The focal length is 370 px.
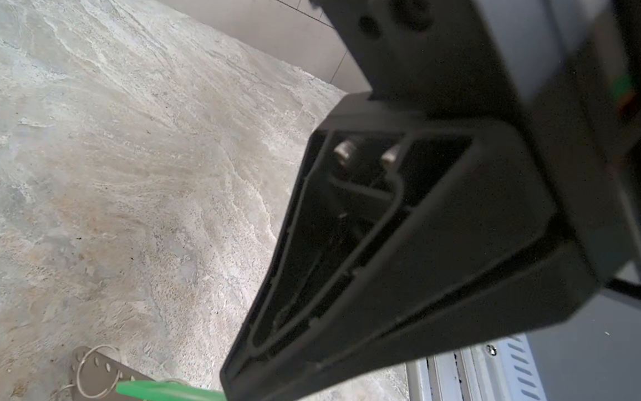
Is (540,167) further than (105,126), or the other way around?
(105,126)

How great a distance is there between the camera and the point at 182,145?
0.366 metres

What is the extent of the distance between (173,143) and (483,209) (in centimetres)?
33.8

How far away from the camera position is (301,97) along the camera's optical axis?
555mm

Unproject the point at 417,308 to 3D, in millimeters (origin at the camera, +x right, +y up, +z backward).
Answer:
(19, -21, -83)

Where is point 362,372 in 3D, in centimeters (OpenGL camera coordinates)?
(1.0, -3.9, -8.9)

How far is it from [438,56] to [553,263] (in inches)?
1.68

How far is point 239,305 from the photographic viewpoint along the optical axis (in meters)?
0.271

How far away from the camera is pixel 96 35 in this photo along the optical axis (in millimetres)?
422

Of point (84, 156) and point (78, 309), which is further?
point (84, 156)

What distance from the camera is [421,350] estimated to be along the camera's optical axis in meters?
0.089

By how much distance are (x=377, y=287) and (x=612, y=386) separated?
46.7 cm

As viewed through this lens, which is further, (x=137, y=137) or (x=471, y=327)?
(x=137, y=137)

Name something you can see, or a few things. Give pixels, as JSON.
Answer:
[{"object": "key", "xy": [168, 396]}]

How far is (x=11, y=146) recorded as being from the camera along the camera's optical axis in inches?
10.23

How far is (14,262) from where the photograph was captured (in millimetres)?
202

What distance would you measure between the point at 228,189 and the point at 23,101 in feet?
0.657

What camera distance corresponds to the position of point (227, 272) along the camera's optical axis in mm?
287
